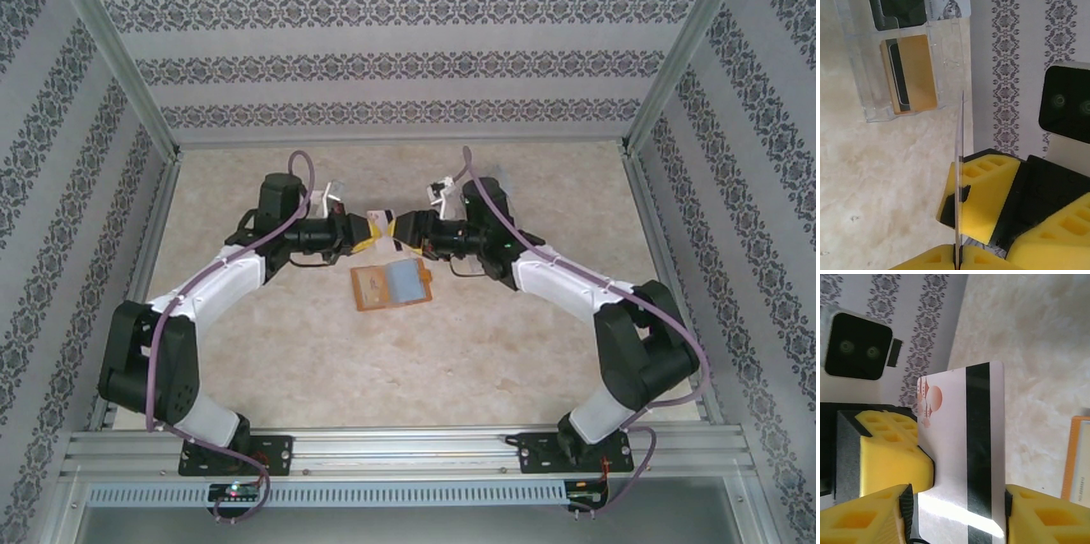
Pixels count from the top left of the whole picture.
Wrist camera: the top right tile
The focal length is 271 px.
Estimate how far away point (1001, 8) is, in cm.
68.1
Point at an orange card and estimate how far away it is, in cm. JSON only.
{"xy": [918, 73], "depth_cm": 32.7}
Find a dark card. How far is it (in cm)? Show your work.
Pixel: (896, 8)
Edge pixels: (872, 13), (925, 6)
Size in pixels = √((925 - 872)² + (13 - 6)²) = 53 px
Actual size ≈ 5.9 cm
Depth = focal length × actual size / size in pixels = 271 × 5.9 / 53 = 30.2 cm
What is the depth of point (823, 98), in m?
0.276
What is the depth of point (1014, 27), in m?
0.679
